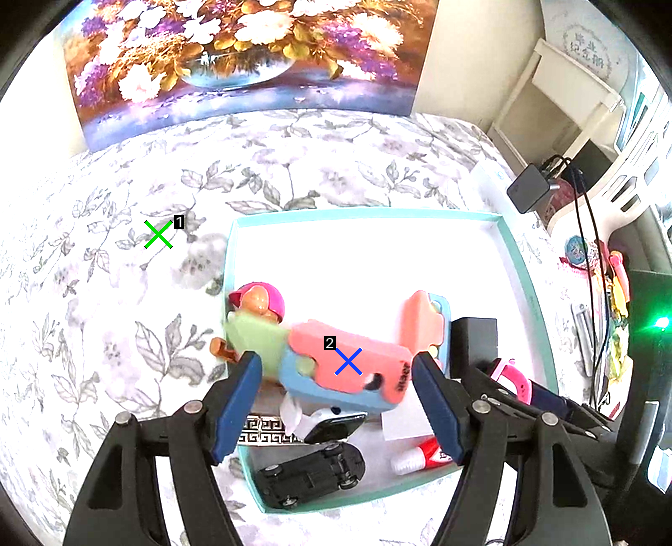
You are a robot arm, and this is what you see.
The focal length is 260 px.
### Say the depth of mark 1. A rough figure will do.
about 22 cm

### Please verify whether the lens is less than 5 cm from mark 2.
no

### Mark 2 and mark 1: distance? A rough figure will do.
about 23 cm

